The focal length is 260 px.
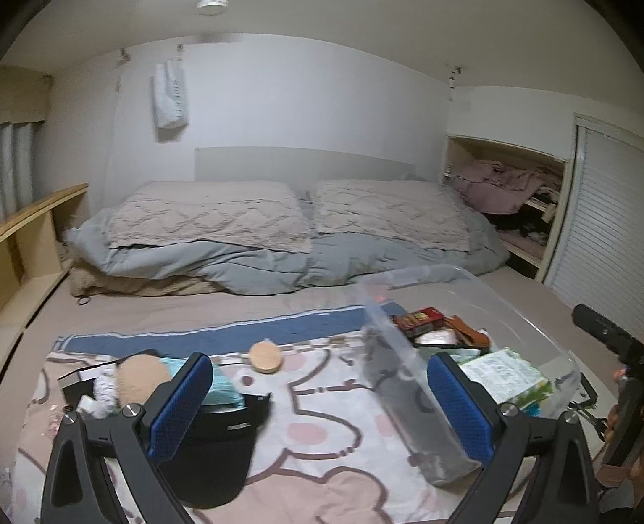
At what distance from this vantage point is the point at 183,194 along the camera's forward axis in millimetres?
780

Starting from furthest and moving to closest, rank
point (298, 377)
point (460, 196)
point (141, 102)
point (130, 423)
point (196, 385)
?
1. point (460, 196)
2. point (141, 102)
3. point (298, 377)
4. point (196, 385)
5. point (130, 423)

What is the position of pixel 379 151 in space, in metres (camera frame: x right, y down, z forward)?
(0.300, -0.586, 1.258)

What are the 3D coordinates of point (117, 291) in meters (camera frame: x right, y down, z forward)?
(-0.640, 0.078, 0.622)

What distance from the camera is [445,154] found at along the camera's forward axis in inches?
55.04

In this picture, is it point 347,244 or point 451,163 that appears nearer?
point 347,244

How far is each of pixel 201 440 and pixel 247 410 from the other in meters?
0.087

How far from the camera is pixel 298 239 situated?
80.5cm

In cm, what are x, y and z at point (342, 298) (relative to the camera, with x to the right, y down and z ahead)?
(6.0, 10.8, 76.1)

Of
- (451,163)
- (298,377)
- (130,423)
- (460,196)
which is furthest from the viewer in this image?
(451,163)

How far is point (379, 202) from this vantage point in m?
0.972

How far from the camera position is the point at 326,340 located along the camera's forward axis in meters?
0.552

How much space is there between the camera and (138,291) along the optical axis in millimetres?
645

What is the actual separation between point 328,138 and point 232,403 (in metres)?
1.145

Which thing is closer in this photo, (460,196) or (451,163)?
(460,196)

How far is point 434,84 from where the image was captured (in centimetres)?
117.0

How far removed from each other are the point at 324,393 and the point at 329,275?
42.2 centimetres

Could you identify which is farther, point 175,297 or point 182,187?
point 182,187

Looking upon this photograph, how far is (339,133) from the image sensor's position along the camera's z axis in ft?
3.764

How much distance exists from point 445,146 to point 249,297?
57.02 inches

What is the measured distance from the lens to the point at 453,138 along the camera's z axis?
1.327 metres

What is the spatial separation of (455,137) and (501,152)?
0.306 metres

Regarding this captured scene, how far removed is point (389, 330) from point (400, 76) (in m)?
1.388
